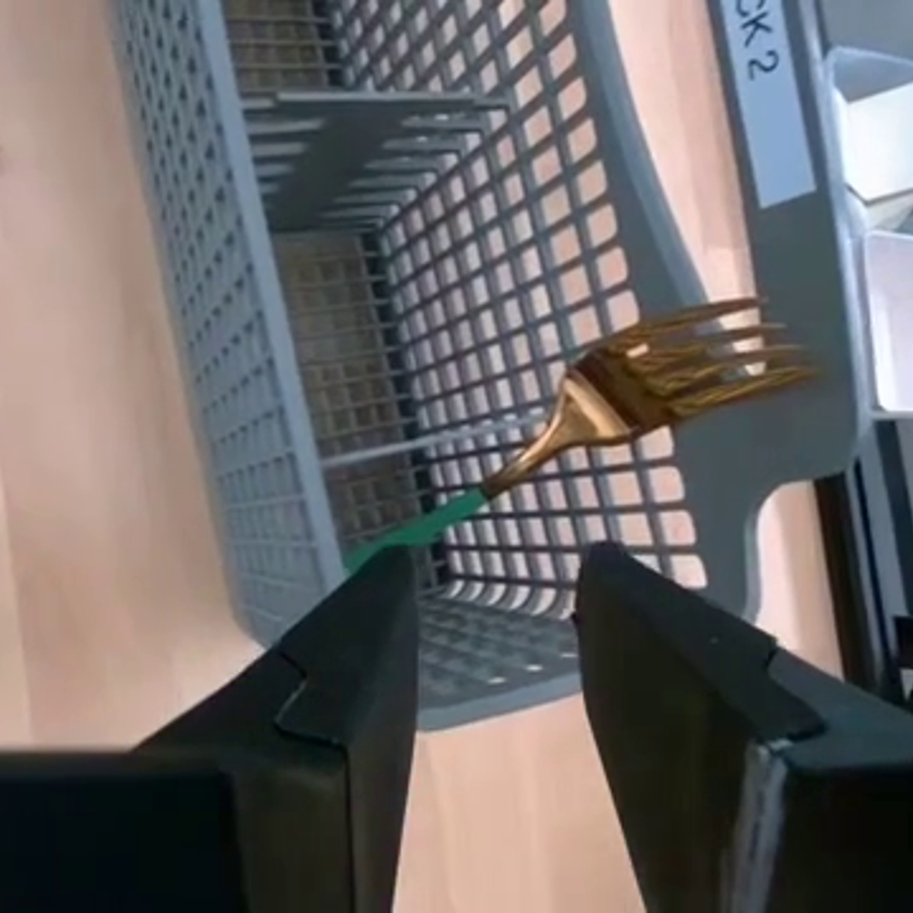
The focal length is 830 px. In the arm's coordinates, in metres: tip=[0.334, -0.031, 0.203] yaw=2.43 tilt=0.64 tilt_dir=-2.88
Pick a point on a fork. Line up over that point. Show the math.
Fork: pixel (612, 417)
Where the gripper would land: (266, 584)
Gap right in the picture ≈ 0.065 m
Gap up in the picture ≈ 0.041 m
Picture right, in the arm's axes = (cos(yaw), sin(yaw)) = (cos(2.43), sin(2.43)) = (-0.757, 0.653)
Picture up, in the arm's axes = (-sin(yaw), cos(yaw)) = (-0.653, -0.757)
Move = gap right * picture right + gap up * picture up = 0.065 * (-0.757, 0.653) + 0.041 * (-0.653, -0.757) = (-0.076, 0.011) m
Goal = tip + move = (0.334, -0.031) + (-0.076, 0.011) = (0.258, -0.020) m
Length of the move = sqrt((-0.076)^2 + 0.011^2) = 0.077 m
Lined up to begin with (within 0.02 m)? 0.077 >= 0.02, so no
